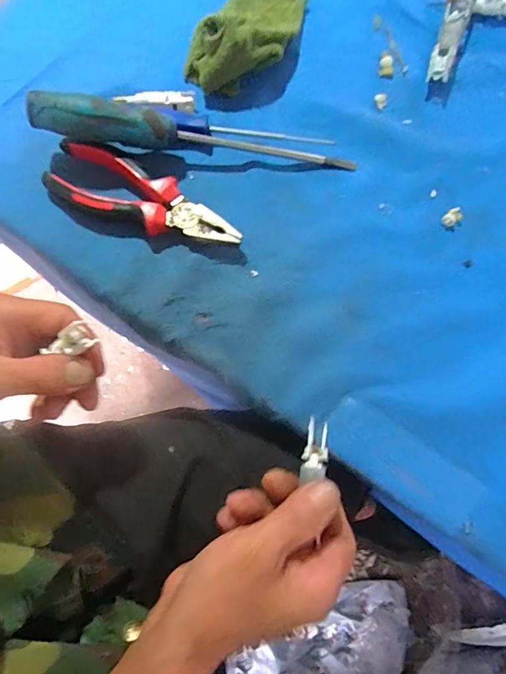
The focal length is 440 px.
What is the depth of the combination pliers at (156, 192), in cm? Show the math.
Edge pixels: (49, 171), (230, 244)
Real size parallel to the image plane ≈ 15.1 cm
Size in the image = √((230 - 49)² + (244 - 171)²) = 195 px
Distance = focal length · real size / size in the image = 440 · 15.1 / 195 = 34.1 cm
